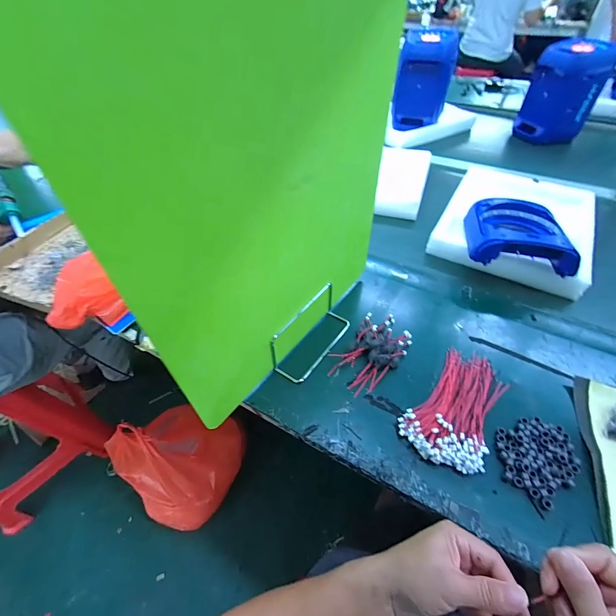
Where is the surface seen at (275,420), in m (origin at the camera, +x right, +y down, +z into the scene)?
(-0.046, 0.156, 0.432)

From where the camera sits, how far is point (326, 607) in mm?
281

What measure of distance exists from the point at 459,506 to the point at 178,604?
0.893 meters

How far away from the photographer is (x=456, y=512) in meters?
0.349

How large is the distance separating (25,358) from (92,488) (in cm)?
53.2

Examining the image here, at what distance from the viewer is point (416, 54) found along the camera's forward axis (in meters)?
0.869

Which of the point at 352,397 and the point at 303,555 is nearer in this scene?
the point at 352,397

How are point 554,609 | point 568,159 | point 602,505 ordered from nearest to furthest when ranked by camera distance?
point 554,609
point 602,505
point 568,159

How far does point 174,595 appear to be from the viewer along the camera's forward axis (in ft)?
2.729

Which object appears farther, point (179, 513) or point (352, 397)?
point (179, 513)

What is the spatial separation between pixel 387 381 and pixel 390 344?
0.059 meters

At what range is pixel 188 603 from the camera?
32.31 inches

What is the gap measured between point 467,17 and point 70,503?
3118mm

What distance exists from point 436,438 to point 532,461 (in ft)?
0.373

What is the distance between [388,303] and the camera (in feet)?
1.892

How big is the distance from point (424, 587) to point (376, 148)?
1.612 ft

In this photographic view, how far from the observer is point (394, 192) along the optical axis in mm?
775

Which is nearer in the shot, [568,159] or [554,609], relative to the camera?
[554,609]

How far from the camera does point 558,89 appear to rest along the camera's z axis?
0.873 meters

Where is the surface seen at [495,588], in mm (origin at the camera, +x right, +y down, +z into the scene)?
(149, 223, 246)

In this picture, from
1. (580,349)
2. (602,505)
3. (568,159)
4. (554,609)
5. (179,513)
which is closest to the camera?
(554,609)

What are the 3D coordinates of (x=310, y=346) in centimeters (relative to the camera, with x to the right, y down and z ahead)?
(0.4, 6.3, 50.7)

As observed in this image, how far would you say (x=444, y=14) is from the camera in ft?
6.616
